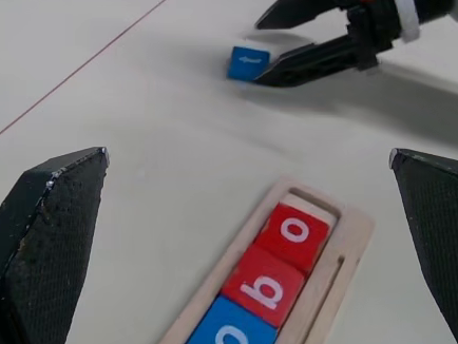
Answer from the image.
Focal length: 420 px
More than 1 centimetre wide: is that true of the red block at <262, 284>? Return a boolean.
Answer:
True
